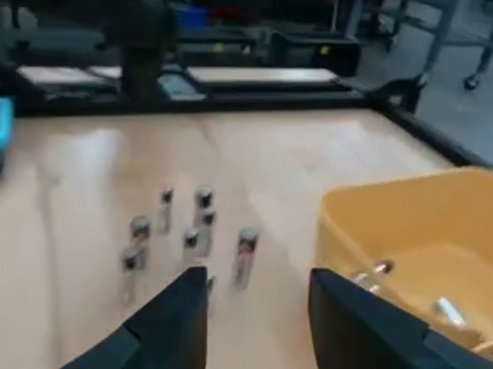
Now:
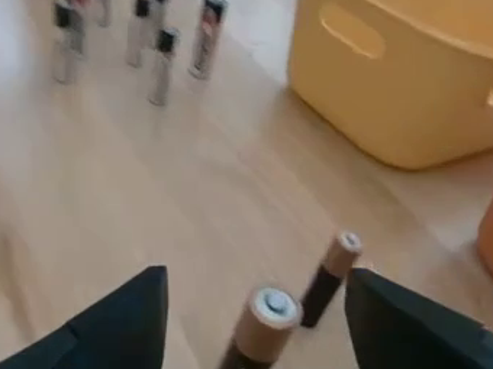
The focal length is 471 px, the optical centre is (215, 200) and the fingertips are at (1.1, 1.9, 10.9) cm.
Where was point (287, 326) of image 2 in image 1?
out of view
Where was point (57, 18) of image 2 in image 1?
[126, 264]
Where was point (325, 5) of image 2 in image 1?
[335, 253]
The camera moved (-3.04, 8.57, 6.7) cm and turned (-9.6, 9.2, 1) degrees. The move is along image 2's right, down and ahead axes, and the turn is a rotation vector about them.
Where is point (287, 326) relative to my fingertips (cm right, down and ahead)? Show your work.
Match in image 1: out of view, so can't triangulate
Depth ≈ 11.2 cm
Right of the camera = (x - centre x) · depth / focal length = (287 - 215) · 11.2 / 471 = 1.7 cm
Down from the camera = (y - centre y) · depth / focal length = (326 - 200) · 11.2 / 471 = 3.0 cm
From the fingertips = (right, down, depth) - fingertips = (1.7, 3.0, 11.2) - (1.1, 1.9, 10.9) = (0.6, 1.1, 0.3) cm
Would closing now pinch that exact spot? maybe
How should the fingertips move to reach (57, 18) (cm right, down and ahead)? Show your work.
Match in image 1: (126, 264)
Lens distortion: small
With the camera's turn undone = (126, 264) rotated by (9.6, -9.2, -1) degrees = (46, 188)
Shift in y = 188 - 18 = 170 px
Pixels from centre = 188 - 200 = -12 px
Depth = (focal length · move down - pixels from centre · move ahead) / shift = (471 · 8.57 - (-12) · 6.7) / 170 = (4036.47 - (-80.4)) / 170 = 4116.87 / 170 = 24.2 cm
Right of the camera ≈ -8.2 cm
Down from the camera ≈ -9.5 cm
From the fingertips = (right, down, depth) - fingertips = (-8.2, -9.5, 24.2) - (1.1, 1.9, 10.9) = (-9.3, -11.4, 13.3) cm
Would closing now pinch that exact spot? no
